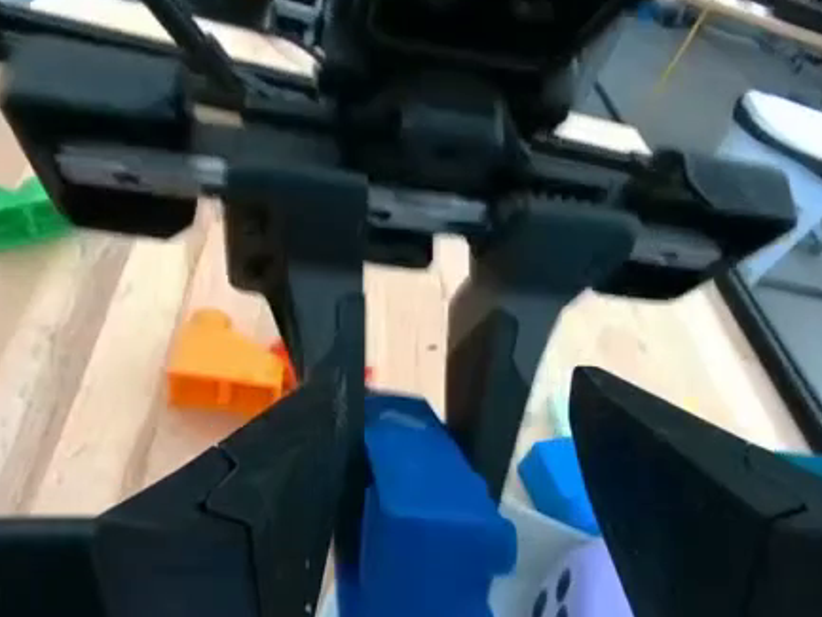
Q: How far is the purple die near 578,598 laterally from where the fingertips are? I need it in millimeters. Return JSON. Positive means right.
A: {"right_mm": 69}
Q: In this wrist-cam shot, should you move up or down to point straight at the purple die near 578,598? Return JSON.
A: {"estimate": "down"}
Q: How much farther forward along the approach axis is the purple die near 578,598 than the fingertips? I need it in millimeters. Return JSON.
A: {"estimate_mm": 108}
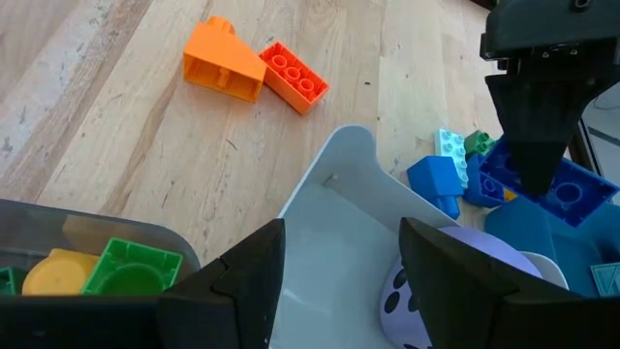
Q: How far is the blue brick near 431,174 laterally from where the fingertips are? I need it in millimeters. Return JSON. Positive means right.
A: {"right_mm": 96}
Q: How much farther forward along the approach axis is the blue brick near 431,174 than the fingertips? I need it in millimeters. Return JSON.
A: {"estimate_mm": 164}
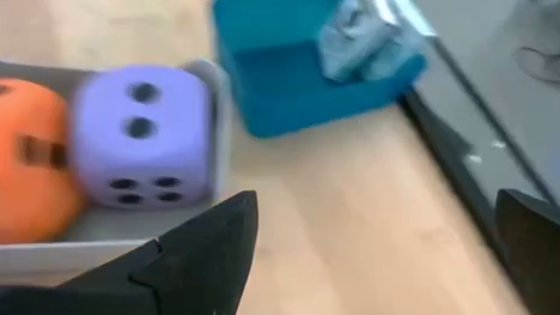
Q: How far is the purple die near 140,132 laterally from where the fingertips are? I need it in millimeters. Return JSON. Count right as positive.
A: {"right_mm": -134}
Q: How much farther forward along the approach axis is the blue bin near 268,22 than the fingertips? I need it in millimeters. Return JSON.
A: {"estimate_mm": 315}
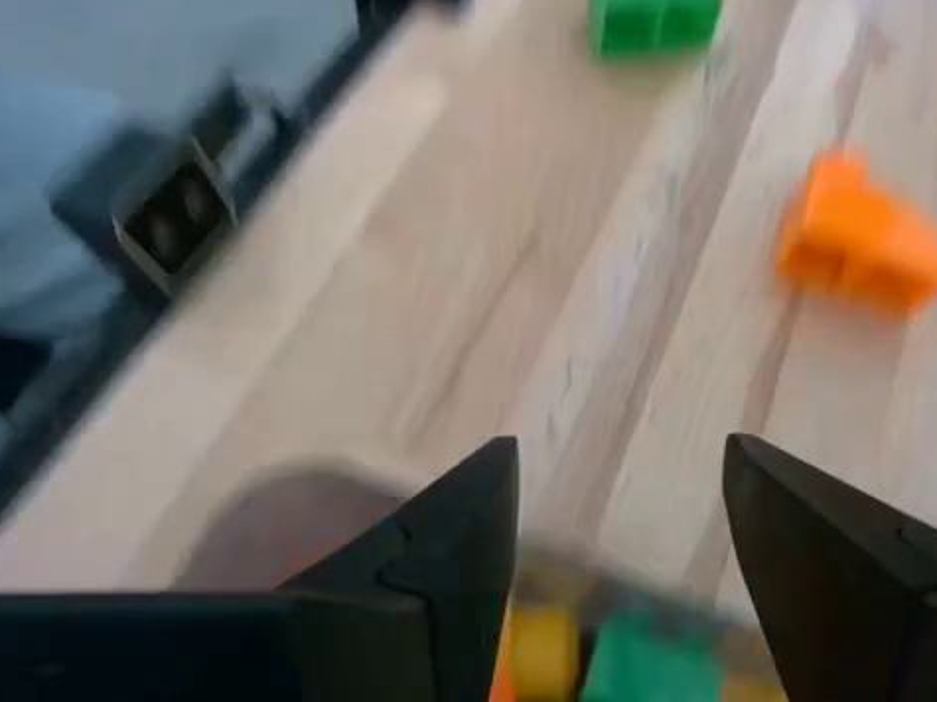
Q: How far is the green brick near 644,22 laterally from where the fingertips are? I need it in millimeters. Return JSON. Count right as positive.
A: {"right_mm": 32}
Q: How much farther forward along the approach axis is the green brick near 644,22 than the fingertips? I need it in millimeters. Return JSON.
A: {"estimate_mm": 260}
